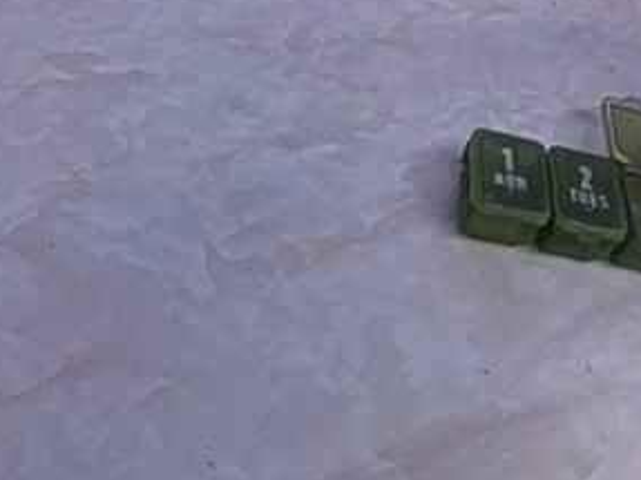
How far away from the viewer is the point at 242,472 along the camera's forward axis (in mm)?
209

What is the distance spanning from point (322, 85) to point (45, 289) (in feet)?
0.476

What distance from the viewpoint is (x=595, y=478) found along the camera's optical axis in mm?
221

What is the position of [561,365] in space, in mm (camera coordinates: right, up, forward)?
(79, -41, 247)

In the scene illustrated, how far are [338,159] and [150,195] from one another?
0.072m

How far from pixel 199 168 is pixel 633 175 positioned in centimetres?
16.2

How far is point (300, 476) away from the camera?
21.0 centimetres

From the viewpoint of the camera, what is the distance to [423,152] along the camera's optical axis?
30.5 centimetres

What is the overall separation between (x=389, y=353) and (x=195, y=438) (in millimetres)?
66

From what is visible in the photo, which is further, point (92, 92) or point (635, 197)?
point (92, 92)

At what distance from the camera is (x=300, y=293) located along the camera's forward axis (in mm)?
252

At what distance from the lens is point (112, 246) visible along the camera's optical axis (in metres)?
0.253

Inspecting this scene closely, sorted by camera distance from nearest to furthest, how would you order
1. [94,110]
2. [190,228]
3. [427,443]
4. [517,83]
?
[427,443]
[190,228]
[94,110]
[517,83]

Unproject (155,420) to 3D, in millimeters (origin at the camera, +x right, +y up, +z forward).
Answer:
(-47, -50, 215)

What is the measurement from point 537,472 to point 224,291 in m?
0.111

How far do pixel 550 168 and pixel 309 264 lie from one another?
0.308 ft

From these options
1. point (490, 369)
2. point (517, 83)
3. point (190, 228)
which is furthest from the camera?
point (517, 83)

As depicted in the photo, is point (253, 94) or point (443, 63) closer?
point (253, 94)

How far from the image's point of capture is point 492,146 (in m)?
0.275

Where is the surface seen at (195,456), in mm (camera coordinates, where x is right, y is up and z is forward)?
(-35, -59, 210)

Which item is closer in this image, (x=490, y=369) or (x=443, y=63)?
(x=490, y=369)

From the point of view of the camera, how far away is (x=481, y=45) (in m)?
0.364

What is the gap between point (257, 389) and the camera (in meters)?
0.227
